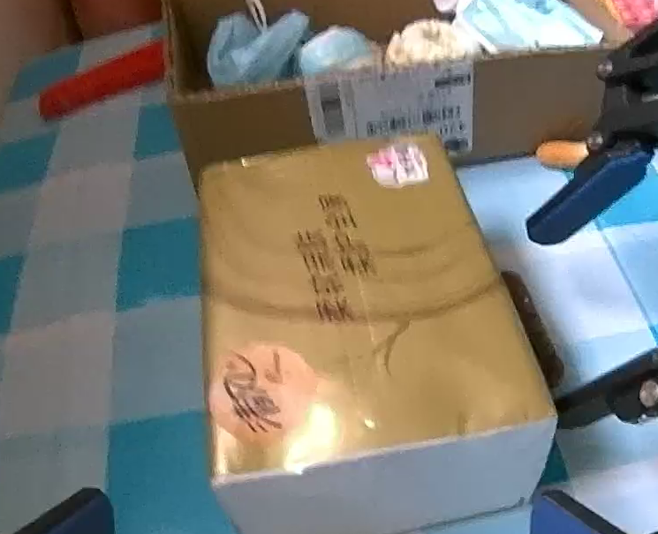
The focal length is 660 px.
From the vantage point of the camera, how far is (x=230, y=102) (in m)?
0.27

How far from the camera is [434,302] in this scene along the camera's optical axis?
0.629 feet

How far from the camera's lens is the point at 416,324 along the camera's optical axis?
18.7cm

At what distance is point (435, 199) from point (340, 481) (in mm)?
102

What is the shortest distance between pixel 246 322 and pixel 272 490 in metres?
0.05

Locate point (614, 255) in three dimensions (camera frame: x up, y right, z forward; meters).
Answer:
(0.007, 0.129, 0.278)

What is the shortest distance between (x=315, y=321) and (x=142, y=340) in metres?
0.11

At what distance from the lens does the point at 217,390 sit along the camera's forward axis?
17.9cm

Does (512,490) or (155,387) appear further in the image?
(155,387)

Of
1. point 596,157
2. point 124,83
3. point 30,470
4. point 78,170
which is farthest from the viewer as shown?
point 124,83

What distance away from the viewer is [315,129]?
0.29m

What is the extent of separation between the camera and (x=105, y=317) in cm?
28.4

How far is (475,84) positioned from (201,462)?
0.660ft

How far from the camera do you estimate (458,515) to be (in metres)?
0.20

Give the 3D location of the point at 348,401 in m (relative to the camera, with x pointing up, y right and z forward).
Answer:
(-0.036, 0.005, 0.172)

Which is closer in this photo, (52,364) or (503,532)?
(503,532)

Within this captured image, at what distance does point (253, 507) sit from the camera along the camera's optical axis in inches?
6.76

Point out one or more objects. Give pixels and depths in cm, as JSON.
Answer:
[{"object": "blue checked cloth", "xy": [48, 313], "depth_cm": 28.9}, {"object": "cardboard box", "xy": [242, 119], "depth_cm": 28.0}, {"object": "red stick", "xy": [101, 88], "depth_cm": 41.2}, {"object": "gold tissue pack", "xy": [366, 322], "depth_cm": 18.9}]
